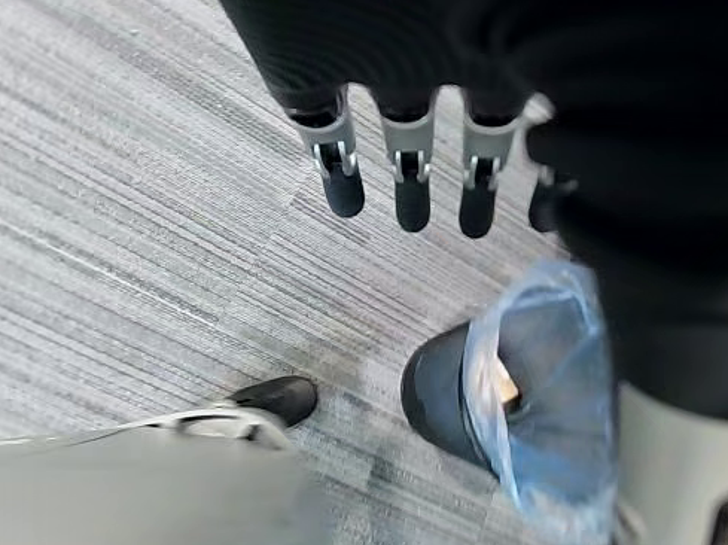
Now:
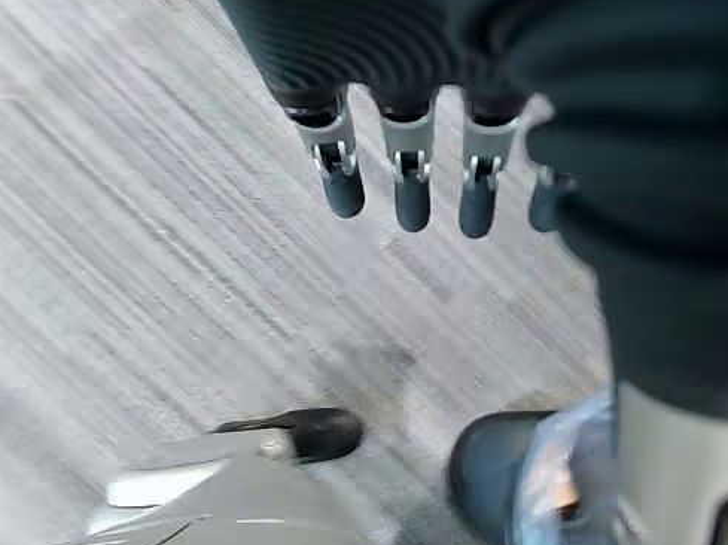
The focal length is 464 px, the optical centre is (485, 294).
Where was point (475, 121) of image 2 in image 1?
on the gripper
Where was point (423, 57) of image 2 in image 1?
on the gripper
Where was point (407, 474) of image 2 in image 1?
[371, 408]
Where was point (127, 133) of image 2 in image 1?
out of view
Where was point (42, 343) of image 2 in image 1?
out of view
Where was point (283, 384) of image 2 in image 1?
[224, 360]
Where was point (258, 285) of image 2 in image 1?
[165, 270]
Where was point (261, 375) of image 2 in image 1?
[198, 357]
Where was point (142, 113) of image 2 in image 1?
out of view
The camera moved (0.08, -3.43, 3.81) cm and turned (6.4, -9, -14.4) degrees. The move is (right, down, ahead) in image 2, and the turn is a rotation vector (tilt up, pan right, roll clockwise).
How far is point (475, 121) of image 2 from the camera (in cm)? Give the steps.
Match in image 1: it moves with the camera, so can't triangulate
Depth ~ 14.1 cm
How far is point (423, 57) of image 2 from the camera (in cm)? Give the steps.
Match in image 1: it moves with the camera, so can't triangulate
Depth ~ 8.3 cm
